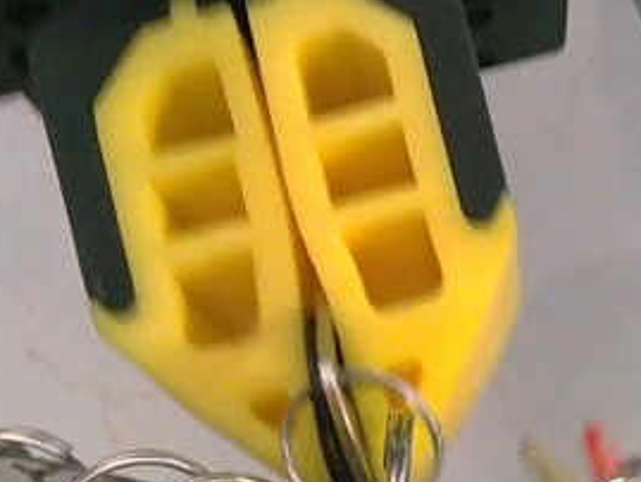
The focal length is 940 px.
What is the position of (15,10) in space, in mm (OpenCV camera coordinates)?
(-43, -33, 136)

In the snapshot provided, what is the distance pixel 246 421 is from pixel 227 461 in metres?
0.216

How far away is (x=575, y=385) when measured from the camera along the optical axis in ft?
0.951

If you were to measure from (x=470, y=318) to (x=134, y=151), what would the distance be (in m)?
0.045

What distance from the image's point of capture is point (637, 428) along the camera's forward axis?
27.6 cm

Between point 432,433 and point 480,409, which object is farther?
point 480,409

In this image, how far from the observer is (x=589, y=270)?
31.0cm

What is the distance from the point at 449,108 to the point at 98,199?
0.143 ft

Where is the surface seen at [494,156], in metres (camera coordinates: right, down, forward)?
(0.021, -0.010, 0.109)

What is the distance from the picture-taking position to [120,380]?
352mm

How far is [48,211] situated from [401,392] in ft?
1.096

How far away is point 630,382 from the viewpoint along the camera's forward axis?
11.19 inches

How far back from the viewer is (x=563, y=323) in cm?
30.3

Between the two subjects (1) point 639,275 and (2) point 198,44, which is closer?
(2) point 198,44

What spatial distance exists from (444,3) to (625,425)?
0.202m

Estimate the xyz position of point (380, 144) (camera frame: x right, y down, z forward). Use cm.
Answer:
(0.7, -1.2, 11.3)

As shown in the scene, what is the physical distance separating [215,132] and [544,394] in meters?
0.199

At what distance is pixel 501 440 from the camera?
28.9 cm

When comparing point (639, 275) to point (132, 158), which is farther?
point (639, 275)

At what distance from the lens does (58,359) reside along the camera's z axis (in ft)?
1.205

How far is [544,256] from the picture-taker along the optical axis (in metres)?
0.319
